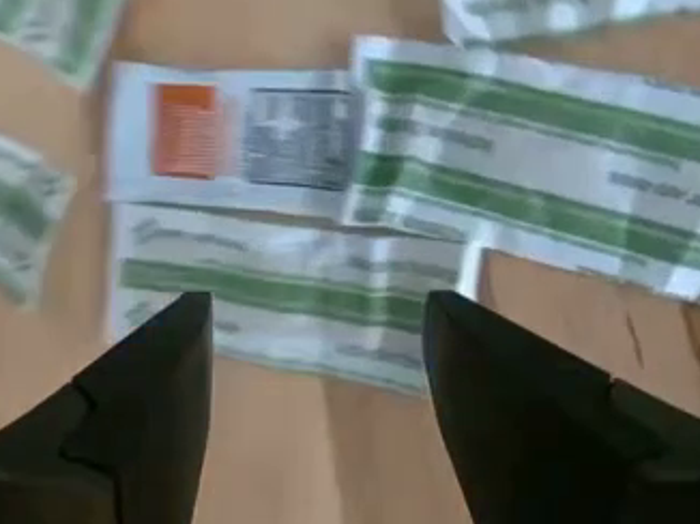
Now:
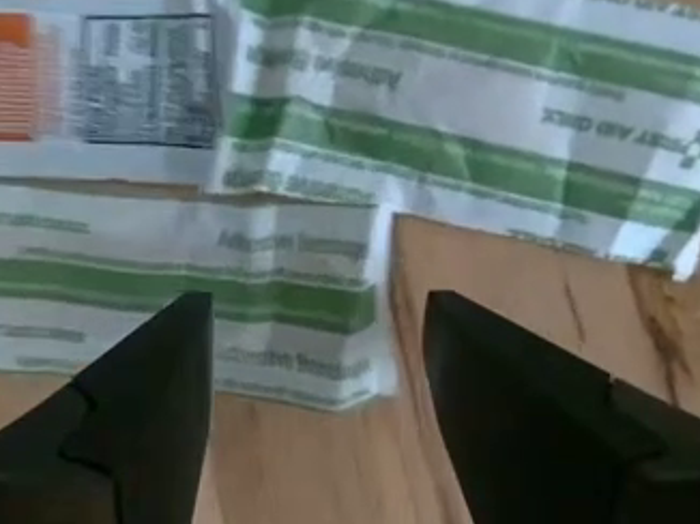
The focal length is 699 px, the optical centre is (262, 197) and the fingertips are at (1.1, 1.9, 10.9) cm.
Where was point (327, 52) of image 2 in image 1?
[436, 123]
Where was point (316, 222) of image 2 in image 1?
[422, 252]
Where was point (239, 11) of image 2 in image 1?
[369, 90]
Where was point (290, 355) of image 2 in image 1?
[398, 354]
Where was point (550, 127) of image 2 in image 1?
[616, 187]
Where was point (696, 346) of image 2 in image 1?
out of view
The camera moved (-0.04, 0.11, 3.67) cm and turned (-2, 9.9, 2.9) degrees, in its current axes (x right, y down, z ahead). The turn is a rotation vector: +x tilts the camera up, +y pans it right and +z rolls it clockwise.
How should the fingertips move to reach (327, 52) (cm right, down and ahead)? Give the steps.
Match in image 1: (436, 123)
Lens distortion: small
Without the rotation = (436, 123) rotated by (2, -9.9, -2.9) degrees = (308, 95)
Shift in y = 95 - 52 = 43 px
Pixels from centre = 95 - 197 = -102 px
Depth = (focal length × move down - pixels from centre × move ahead) / shift = (699 × 0.11 - (-102) × 3.67) / 43 = (76.89 - (-374.34)) / 43 = 451.23 / 43 = 10.5 cm
Right of the camera = (x - centre x) × depth / focal length = (327 - 262) × 10.5 / 699 = 1.0 cm
Down from the camera = (y - centre y) × depth / focal length = (52 - 197) × 10.5 / 699 = -2.2 cm
From the fingertips = (right, down, depth) - fingertips = (1.0, -2.2, 10.5) - (1.1, 1.9, 10.9) = (-0.1, -4.1, -0.4) cm
Between the fingers? no
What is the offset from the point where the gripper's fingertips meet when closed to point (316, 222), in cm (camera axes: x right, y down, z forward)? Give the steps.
Match in image 1: (422, 252)
Lens distortion: small, but the parallax is too slight for a reliable depth
Depth ≈ 11.3 cm
Right of the camera = (x - centre x) × depth / focal length = (316 - 262) × 11.3 / 699 = 0.9 cm
Down from the camera = (y - centre y) × depth / focal length = (222 - 197) × 11.3 / 699 = 0.4 cm
From the fingertips = (right, down, depth) - fingertips = (0.9, 0.4, 11.3) - (1.1, 1.9, 10.9) = (-0.2, -1.5, 0.4) cm
Between the fingers? maybe
